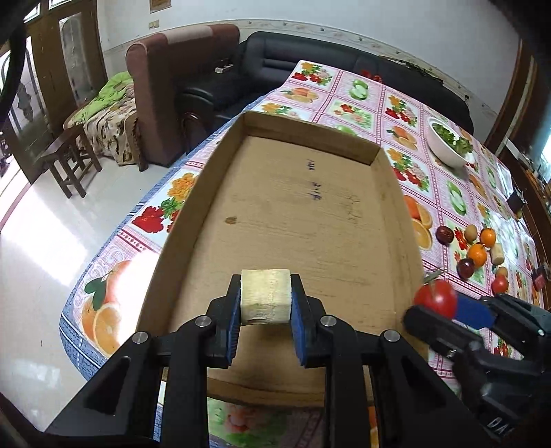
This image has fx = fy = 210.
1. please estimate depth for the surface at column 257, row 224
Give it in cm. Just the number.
19.8
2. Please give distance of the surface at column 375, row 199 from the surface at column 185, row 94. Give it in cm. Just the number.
126.7
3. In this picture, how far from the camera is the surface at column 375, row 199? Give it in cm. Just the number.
24.0
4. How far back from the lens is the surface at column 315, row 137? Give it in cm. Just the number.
27.1
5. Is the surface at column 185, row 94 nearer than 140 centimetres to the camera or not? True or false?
true
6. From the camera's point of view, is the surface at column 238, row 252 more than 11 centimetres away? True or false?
true
